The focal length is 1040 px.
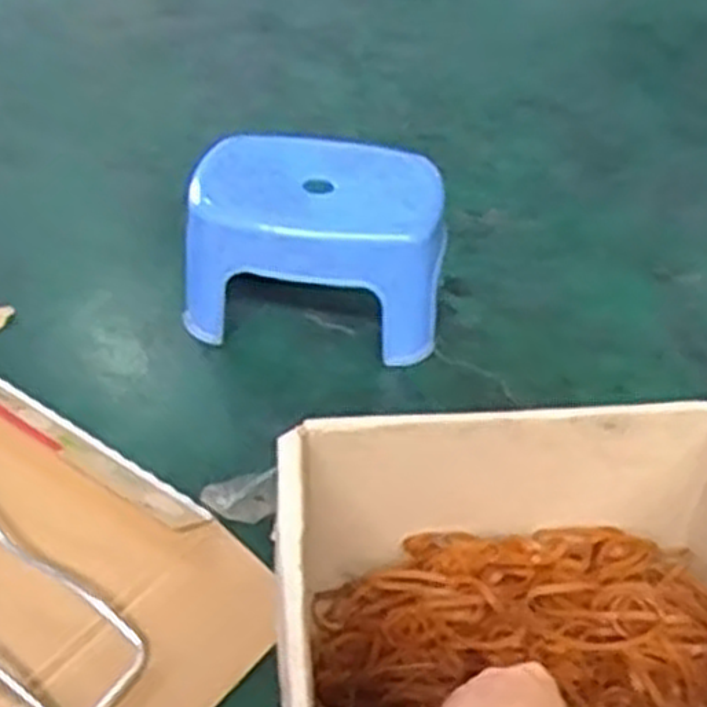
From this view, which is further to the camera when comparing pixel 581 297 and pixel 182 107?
pixel 182 107

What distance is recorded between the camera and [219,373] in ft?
3.347

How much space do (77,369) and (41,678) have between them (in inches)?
14.36

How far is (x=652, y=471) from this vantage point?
2.393ft

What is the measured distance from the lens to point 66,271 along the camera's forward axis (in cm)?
111.7

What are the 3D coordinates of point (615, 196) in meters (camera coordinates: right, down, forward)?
(0.318, -0.190, 1.262)

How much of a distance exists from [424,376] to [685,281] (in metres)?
0.326

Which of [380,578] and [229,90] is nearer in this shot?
[380,578]

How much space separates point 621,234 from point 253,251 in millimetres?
462

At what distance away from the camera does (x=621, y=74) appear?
1504 millimetres

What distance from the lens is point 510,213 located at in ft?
4.046

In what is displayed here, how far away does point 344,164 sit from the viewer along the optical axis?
104.1 cm

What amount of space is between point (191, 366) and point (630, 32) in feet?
3.128

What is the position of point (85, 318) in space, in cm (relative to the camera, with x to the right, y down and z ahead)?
(-27.2, -3.5, 106.5)

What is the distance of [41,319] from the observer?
105.9 cm

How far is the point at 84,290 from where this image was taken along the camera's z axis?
1.089 meters

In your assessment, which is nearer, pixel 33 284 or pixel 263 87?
pixel 33 284

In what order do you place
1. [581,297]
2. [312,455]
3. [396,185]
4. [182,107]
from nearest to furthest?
[312,455] < [396,185] < [581,297] < [182,107]

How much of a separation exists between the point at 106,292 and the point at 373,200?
303 mm

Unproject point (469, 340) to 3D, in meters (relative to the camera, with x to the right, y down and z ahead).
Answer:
(0.119, -0.013, 1.064)

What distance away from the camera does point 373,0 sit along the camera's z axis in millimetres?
1733

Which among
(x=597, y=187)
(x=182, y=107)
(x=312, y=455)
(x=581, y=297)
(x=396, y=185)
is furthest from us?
(x=182, y=107)

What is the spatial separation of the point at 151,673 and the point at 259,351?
396mm
